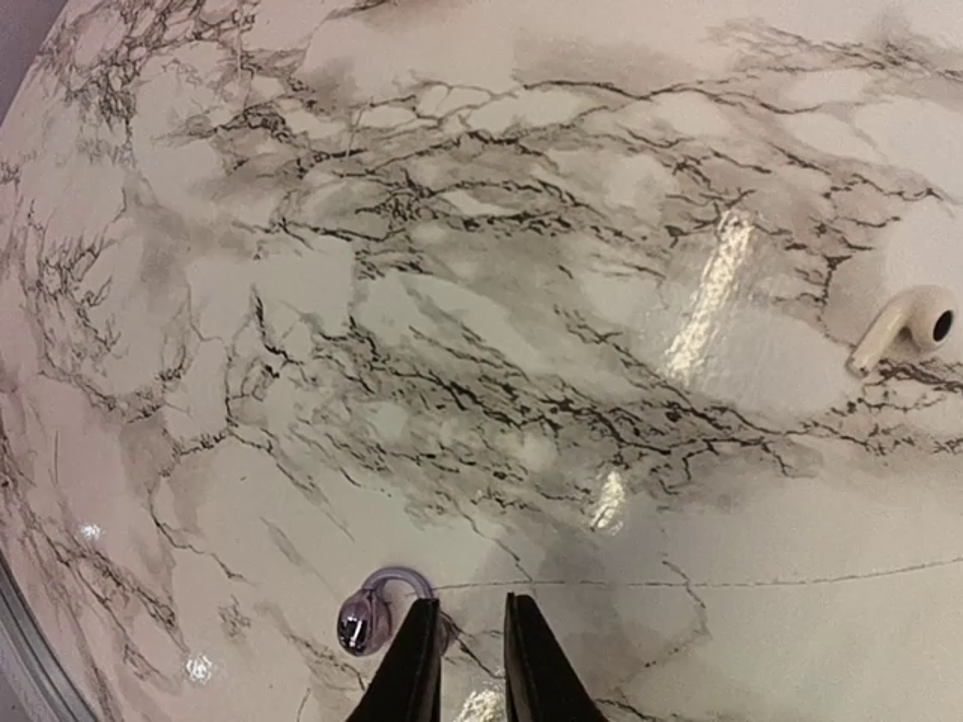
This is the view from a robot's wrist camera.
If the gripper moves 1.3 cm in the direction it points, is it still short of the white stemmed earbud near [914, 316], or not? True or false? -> True.
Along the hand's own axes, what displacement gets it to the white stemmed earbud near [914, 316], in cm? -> 10.8 cm to the right / 5.5 cm up / 2.7 cm forward.
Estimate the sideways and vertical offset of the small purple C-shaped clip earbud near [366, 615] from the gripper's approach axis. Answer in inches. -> 1.2 in to the left / 1.4 in down.
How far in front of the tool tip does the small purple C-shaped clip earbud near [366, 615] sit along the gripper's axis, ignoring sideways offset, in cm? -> 2.5 cm.
